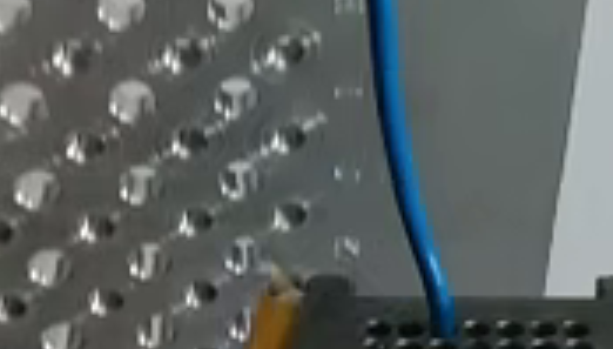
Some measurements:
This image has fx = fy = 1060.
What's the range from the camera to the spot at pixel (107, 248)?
Roughly 23.4 cm.

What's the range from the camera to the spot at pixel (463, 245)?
Roughly 24.2 cm.

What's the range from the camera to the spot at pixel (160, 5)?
Roughly 20.6 cm.

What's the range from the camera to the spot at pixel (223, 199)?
Roughly 23.0 cm.

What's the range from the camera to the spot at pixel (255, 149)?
Roughly 22.4 cm.

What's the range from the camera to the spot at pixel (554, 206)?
Roughly 23.8 cm.

